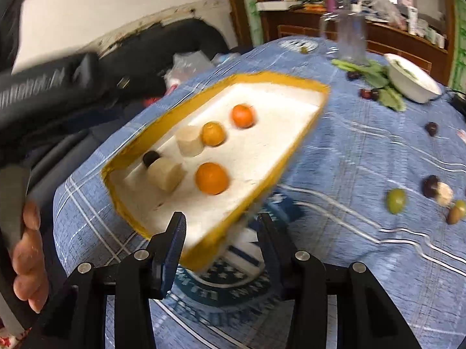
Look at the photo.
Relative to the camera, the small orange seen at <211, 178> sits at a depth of 20 cm.
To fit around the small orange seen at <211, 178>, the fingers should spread 3 cm.
